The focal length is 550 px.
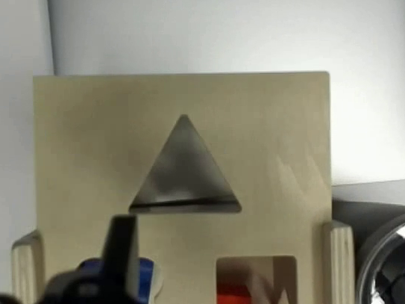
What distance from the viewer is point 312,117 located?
8.83 inches

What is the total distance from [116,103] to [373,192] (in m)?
0.213

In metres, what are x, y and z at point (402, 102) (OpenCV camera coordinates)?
(0.126, -0.031, 0.353)

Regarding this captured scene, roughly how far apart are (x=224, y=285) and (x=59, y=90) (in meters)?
0.108

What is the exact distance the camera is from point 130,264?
0.431ft

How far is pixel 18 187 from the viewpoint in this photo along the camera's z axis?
34.6cm

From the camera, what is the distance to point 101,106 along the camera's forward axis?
0.218 meters

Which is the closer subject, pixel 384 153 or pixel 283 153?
pixel 283 153

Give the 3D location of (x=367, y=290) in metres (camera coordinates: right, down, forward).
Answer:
(0.071, 0.060, 0.237)

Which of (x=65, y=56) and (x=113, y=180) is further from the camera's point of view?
(x=65, y=56)

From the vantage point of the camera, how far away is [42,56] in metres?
0.346

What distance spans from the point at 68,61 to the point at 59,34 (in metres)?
0.017

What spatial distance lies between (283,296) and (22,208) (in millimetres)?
189

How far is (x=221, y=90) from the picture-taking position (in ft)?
0.724

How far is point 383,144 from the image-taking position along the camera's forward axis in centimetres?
35.4

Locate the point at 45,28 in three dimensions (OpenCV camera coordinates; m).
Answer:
(-0.100, -0.078, 0.346)

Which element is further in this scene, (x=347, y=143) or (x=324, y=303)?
(x=347, y=143)

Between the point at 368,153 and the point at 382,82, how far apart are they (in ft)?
0.149

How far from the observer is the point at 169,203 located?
0.725 feet

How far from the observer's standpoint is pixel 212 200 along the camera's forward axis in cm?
22.2

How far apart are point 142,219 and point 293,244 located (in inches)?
2.46
